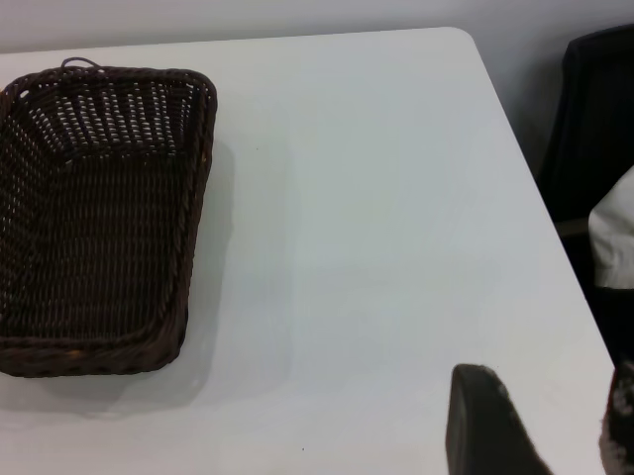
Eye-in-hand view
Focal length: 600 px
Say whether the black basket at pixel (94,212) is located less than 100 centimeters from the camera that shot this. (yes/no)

Yes.

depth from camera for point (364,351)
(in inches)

Roughly 19.8 inches from the viewpoint.

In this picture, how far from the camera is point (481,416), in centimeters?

It's roughly 10.1 centimeters from the lens.

